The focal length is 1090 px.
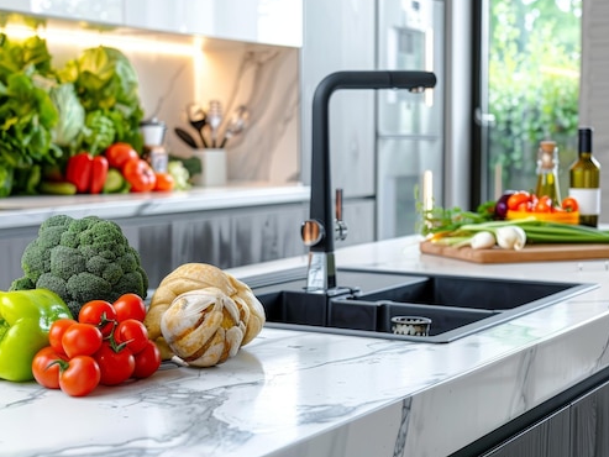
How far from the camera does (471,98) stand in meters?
5.98

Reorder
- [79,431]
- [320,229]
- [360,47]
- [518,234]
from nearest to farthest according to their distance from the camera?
[79,431], [320,229], [518,234], [360,47]

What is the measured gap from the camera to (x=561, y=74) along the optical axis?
573cm

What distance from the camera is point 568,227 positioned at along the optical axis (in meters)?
2.59

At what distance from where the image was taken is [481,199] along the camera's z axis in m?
5.97

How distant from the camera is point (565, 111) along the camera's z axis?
5.72m

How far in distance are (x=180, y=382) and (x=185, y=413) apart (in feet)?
0.45

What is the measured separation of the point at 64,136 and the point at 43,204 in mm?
655

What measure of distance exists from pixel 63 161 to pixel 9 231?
1055mm

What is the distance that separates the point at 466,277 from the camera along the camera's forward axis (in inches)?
86.0

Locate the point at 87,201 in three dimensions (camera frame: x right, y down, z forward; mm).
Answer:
(-725, -89, 3643)

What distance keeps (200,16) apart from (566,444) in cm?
302

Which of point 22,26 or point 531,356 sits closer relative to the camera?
point 531,356

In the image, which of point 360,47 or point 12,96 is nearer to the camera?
point 12,96

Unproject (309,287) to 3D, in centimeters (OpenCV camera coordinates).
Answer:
(1, 11, 196)

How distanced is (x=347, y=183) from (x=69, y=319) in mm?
3808

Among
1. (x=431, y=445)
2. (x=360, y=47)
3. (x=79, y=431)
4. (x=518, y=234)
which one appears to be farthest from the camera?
(x=360, y=47)

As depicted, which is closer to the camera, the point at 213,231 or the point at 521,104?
the point at 213,231

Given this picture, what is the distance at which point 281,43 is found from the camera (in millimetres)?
4670

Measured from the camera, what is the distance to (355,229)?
4.99m

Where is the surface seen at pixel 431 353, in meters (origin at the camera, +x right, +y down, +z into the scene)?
(0.16, 0.16, 1.36)

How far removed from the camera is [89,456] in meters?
0.91

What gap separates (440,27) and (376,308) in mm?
4014
